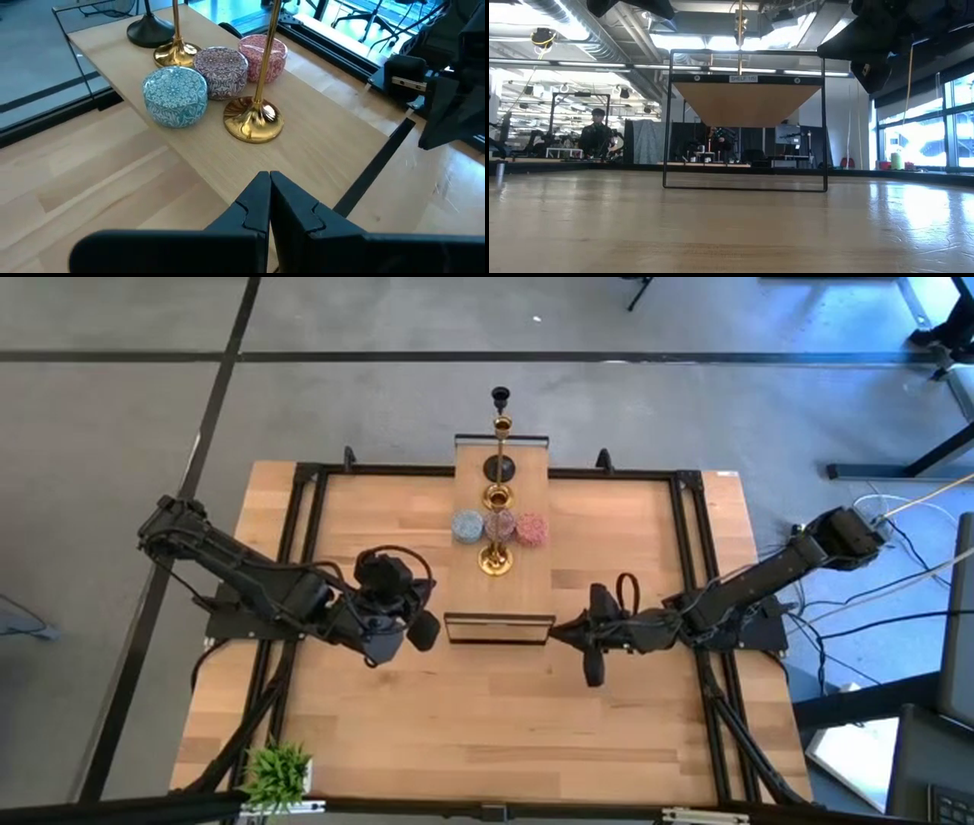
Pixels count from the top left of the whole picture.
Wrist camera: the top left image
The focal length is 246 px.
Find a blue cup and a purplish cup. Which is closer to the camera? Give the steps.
Blue cup: at (174, 96), depth ≈ 22.6 cm
Purplish cup: at (222, 72), depth ≈ 26.0 cm
Depths: 22.6 < 26.0
Closer: blue cup
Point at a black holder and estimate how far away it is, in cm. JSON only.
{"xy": [150, 30], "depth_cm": 33.4}
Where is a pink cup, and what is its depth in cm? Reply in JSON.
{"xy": [278, 62], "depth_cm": 29.3}
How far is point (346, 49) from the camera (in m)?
0.66
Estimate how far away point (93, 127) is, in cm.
42.1
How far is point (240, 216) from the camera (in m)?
0.06
